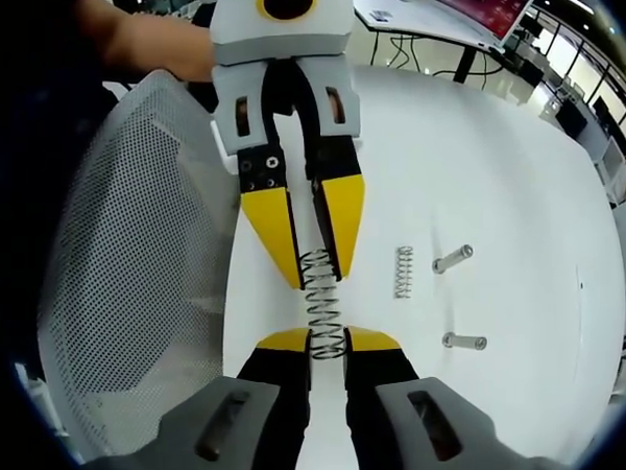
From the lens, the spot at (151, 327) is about 166 millimetres away.
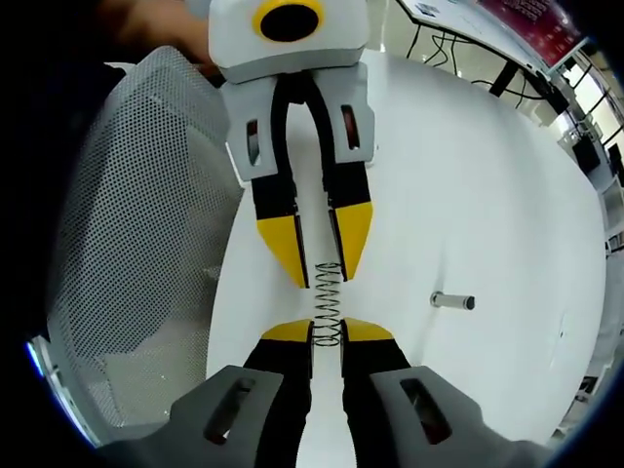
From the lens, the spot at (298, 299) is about 180 millimetres away.
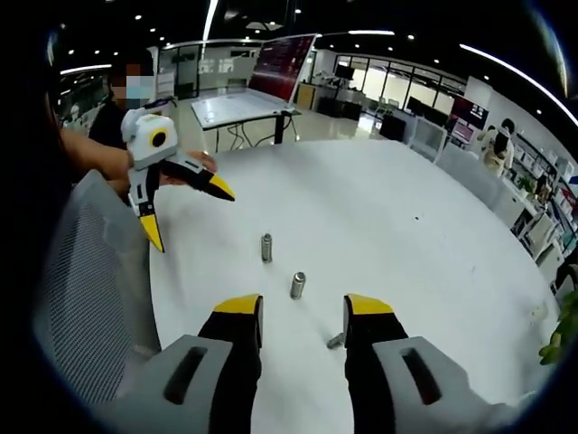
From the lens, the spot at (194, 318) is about 202 millimetres away.
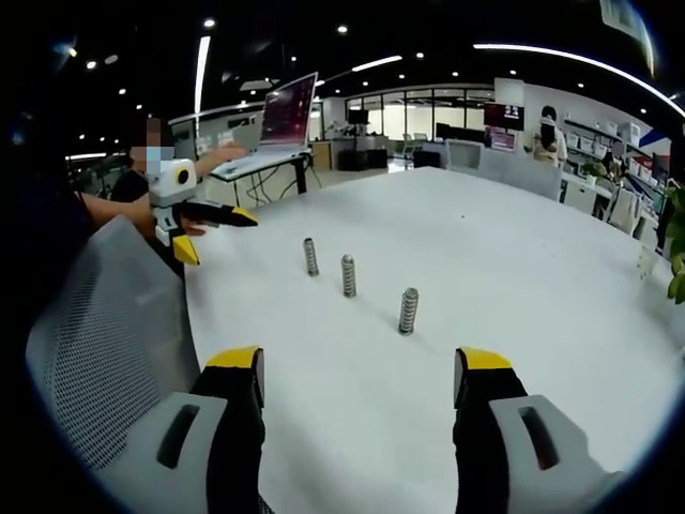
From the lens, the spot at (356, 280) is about 320 millimetres away.
